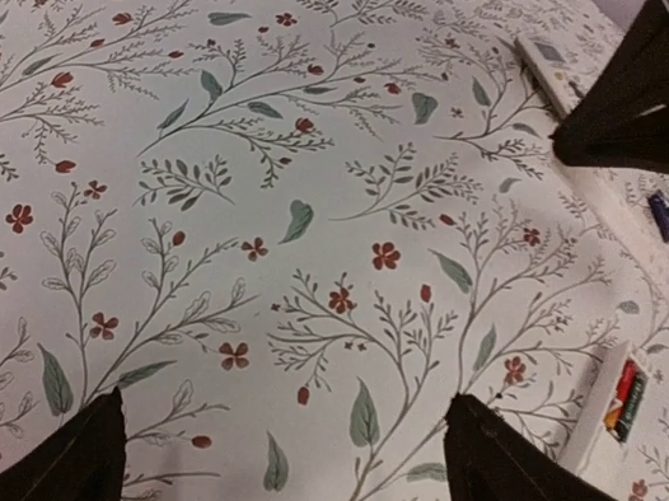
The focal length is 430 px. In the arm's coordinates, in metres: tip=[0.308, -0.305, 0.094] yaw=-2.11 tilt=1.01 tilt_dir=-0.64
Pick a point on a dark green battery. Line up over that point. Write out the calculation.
Dark green battery: at (631, 410)
Where the gripper would land: (255, 431)
Error right in the picture ≈ 0.203 m
Error up in the picture ≈ -0.016 m (measured parallel to the ground, though from here the point appears above the landing spot)
Picture right, in the arm's axes = (cos(yaw), sin(yaw)) = (cos(-2.11), sin(-2.11)) = (-0.513, -0.858)
Picture up, in the arm's axes = (-sin(yaw), cos(yaw)) = (0.858, -0.513)
Move = error right × picture right + error up × picture up = 0.203 × (-0.513, -0.858) + (-0.016) × (0.858, -0.513) = (-0.118, -0.166) m
New position = tip + move = (0.308, -0.305) + (-0.118, -0.166) = (0.190, -0.471) m
Distance to move = √((-0.118)² + (-0.166)²) = 0.204 m
Already lined up (within 0.02 m)? 0.204 ≥ 0.02, so no
